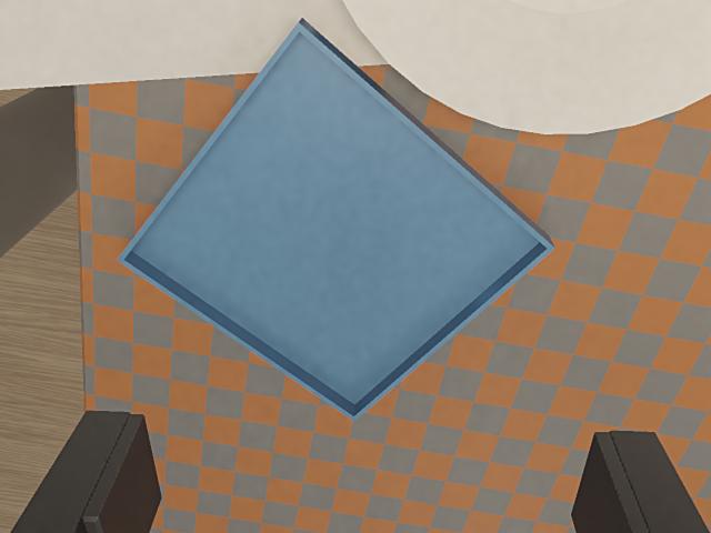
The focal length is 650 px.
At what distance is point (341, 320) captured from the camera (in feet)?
0.95

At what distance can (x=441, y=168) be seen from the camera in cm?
25.3

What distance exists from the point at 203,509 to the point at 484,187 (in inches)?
9.46

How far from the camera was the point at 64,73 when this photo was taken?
24.5cm

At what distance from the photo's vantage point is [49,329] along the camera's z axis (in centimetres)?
144.9

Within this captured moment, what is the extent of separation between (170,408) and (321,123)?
0.551 feet

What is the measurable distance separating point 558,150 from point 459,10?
0.07 meters

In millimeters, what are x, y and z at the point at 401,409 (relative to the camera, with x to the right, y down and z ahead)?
(23, 70, 318)

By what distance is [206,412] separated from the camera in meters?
0.33

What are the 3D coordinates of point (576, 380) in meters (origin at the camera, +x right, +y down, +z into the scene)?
(0.104, 0.054, 0.304)

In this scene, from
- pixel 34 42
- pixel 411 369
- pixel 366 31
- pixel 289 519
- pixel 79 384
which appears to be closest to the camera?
pixel 366 31

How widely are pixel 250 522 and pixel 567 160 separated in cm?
25.8

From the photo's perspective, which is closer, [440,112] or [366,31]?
[366,31]

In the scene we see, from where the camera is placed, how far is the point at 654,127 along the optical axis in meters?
0.24

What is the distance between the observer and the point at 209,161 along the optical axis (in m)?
0.26

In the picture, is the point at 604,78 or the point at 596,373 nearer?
the point at 604,78

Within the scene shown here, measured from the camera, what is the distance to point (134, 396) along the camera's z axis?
32.2cm

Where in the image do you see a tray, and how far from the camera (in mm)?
[332, 230], 268 mm
